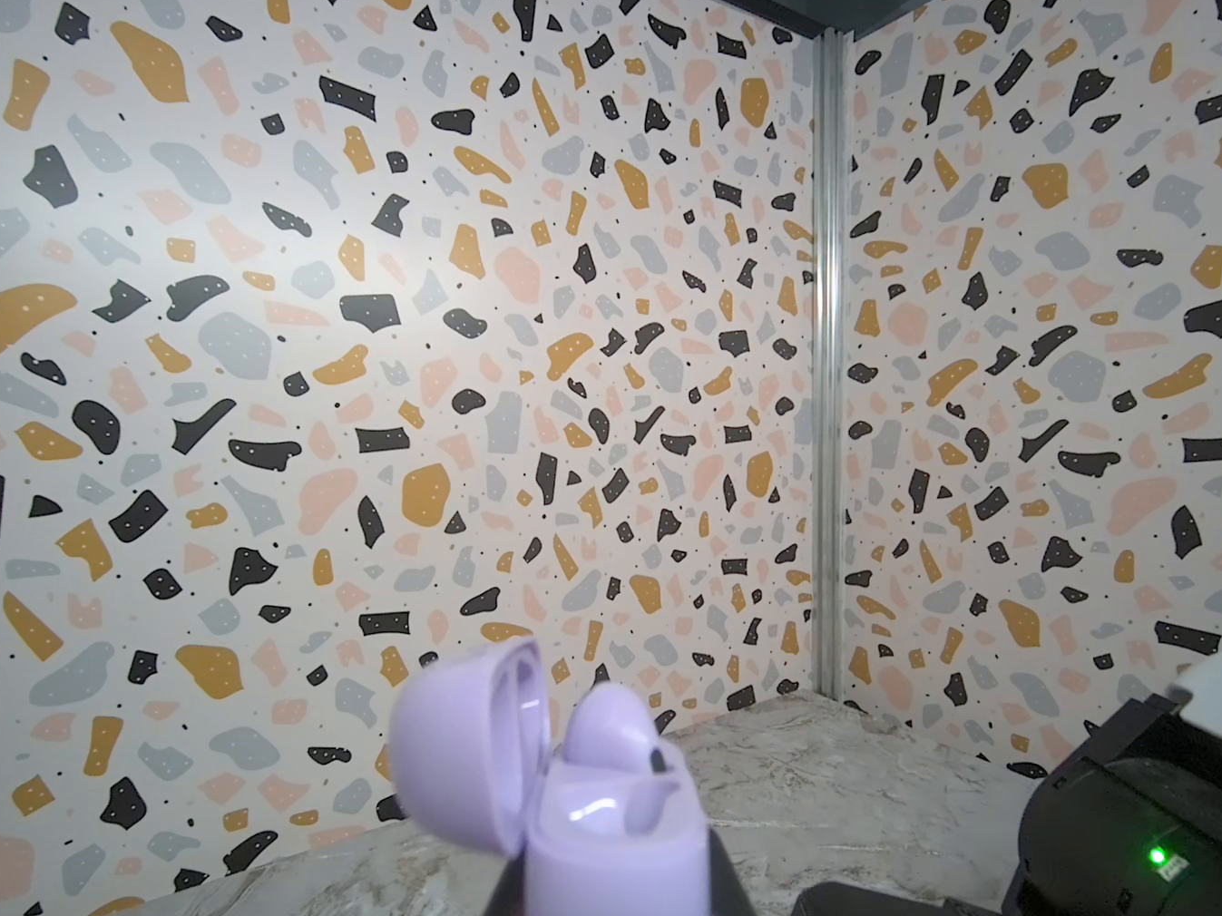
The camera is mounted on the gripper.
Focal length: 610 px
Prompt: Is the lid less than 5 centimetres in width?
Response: yes

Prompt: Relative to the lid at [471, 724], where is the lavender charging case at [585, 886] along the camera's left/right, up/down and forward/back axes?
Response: right 1.5 centimetres, down 1.4 centimetres, back 0.9 centimetres

